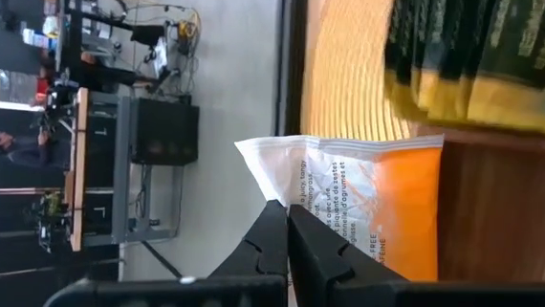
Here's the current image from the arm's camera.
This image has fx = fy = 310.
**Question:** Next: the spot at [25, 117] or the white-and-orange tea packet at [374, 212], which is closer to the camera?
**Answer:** The white-and-orange tea packet at [374, 212]

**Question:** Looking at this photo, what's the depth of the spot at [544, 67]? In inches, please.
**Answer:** Approx. 3.6 inches

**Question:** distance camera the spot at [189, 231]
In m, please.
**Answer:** Approx. 2.462 metres

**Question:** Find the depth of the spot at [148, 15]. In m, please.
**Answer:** Approx. 2.908 metres

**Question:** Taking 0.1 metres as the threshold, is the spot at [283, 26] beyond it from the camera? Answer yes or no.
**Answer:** Yes

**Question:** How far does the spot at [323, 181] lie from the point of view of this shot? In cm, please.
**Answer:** Approx. 10.5 centimetres

